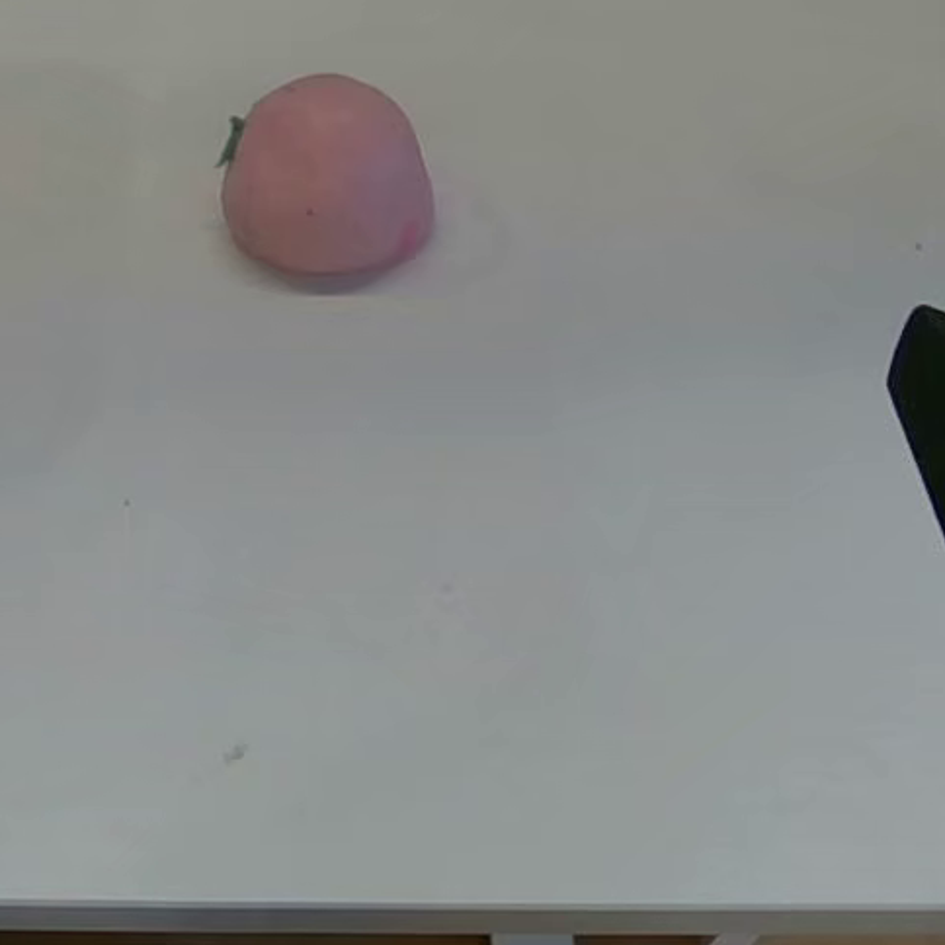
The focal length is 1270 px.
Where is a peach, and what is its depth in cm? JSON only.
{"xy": [325, 174], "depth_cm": 38.7}
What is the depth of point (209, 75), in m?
0.484
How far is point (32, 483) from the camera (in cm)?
36.2
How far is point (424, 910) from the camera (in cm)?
28.6
